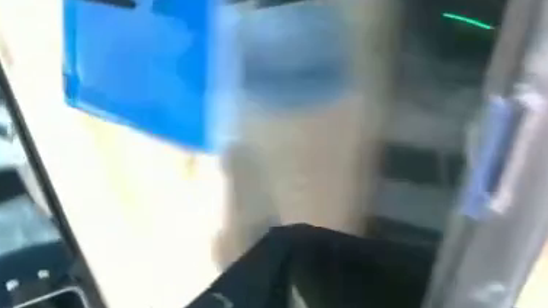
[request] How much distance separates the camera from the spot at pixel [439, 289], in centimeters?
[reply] 7.1cm.
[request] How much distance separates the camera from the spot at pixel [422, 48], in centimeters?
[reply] 13.9cm.
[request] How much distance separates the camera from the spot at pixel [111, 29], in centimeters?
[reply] 23.3cm.
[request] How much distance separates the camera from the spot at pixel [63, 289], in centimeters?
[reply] 29.2cm.
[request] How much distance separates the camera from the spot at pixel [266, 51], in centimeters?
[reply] 17.9cm.
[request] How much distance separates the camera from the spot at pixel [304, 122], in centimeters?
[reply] 17.0cm.
